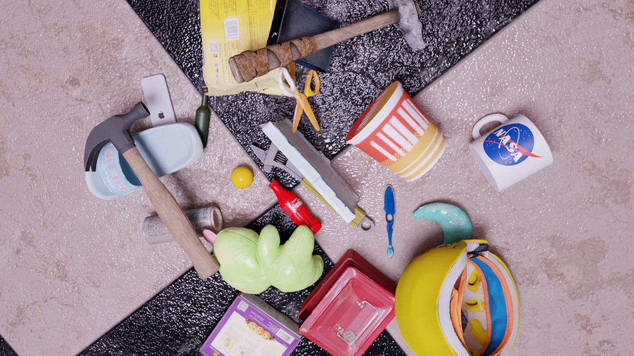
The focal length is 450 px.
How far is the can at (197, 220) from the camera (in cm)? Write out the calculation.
Edge pixels: (143, 232), (222, 218)
True span ≈ 14.8 cm
Span in pixels = sqrt((222 - 143)^2 + (232 - 218)^2) = 80 px
Distance = focal length * true span / span in pixels = 450 * 14.8 / 80 = 83.2 cm
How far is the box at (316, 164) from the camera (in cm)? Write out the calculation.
Edge pixels: (267, 122), (355, 217)
True span ≈ 21.2 cm
Span in pixels = sqrt((355 - 267)^2 + (217 - 122)^2) = 129 px
Distance = focal length * true span / span in pixels = 450 * 21.2 / 129 = 74.0 cm
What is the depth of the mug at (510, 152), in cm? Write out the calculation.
Edge pixels: (489, 114), (524, 178)
True span ≈ 11.7 cm
Span in pixels = sqrt((524 - 489)^2 + (178 - 114)^2) = 73 px
Distance = focal length * true span / span in pixels = 450 * 11.7 / 73 = 72.1 cm
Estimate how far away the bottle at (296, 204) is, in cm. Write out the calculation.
Edge pixels: (271, 182), (316, 233)
True span ≈ 12.1 cm
Span in pixels = sqrt((316 - 271)^2 + (233 - 182)^2) = 68 px
Distance = focal length * true span / span in pixels = 450 * 12.1 / 68 = 80.1 cm
